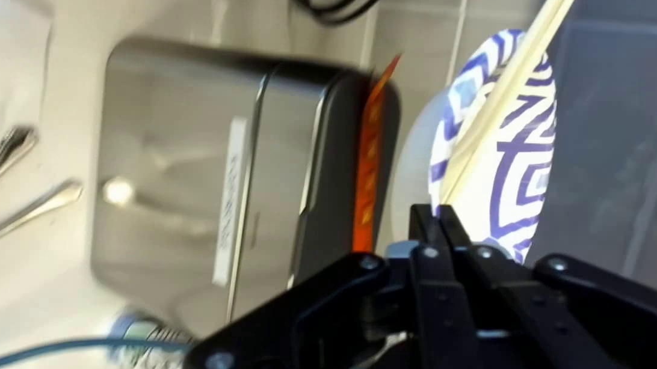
**Would the spot at (198, 29) be more than 19 centimetres from the camera in this shot? (yes/no)**
Yes

**Okay, the spot at (600, 245) versus the spot at (38, 35): which one's closer to the camera?**
The spot at (38, 35)

**I need to know if the spot at (524, 298) is closer than 4.7 centimetres to the camera. (yes/no)**
No

**What distance separates the spot at (137, 166) from the camera? In cm, please. A rough figure will do. Spell it out.**
Thirty-seven centimetres

**Depth estimate for the spot at (172, 291), please. In cm, please. A rough figure will do. Spell it out.**
Thirty-seven centimetres

**How much distance separates the camera from the spot at (449, 12)? In cm, please. A rough figure will do. Spell it out.**
Sixty-one centimetres

**distance the spot at (137, 166) and the spot at (198, 29)
In cm, please. A rough figure will do. Spell it out.**
Fifteen centimetres

